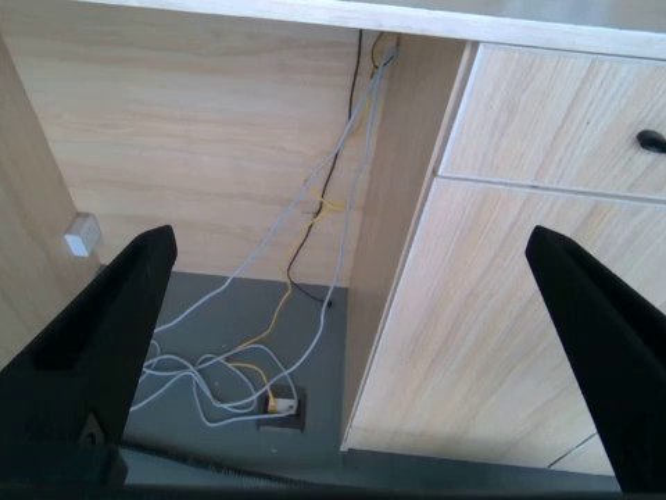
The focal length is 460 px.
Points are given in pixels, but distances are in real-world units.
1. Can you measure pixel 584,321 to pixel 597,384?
14 millimetres
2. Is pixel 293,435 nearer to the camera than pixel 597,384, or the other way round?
Pixel 597,384
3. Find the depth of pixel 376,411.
829 millimetres
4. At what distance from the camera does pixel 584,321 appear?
110 millimetres
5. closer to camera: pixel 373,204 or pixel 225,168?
Pixel 373,204
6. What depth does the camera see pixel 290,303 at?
1309 millimetres
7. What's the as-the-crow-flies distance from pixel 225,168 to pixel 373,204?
393 millimetres
